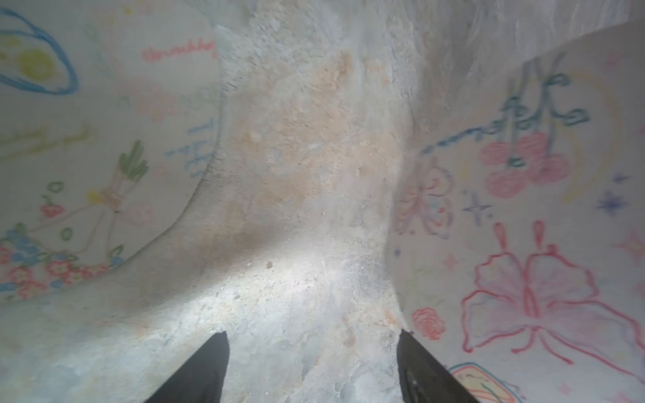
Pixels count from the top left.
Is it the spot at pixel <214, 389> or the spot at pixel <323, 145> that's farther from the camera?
the spot at pixel <323, 145>
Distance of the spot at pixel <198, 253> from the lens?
115 mm
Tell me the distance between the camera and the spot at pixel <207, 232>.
115 mm
